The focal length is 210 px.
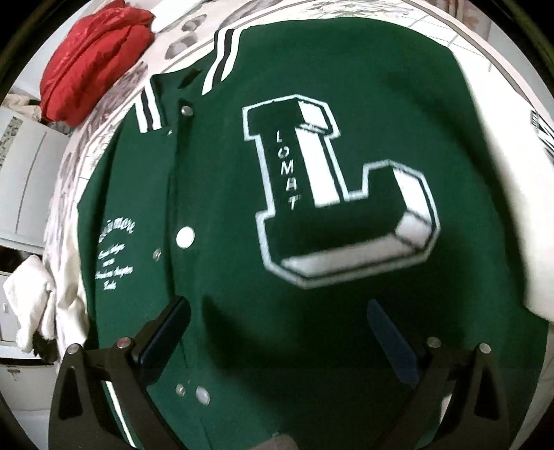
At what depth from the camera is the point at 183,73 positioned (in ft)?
0.800

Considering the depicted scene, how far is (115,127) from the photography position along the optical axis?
0.321 meters
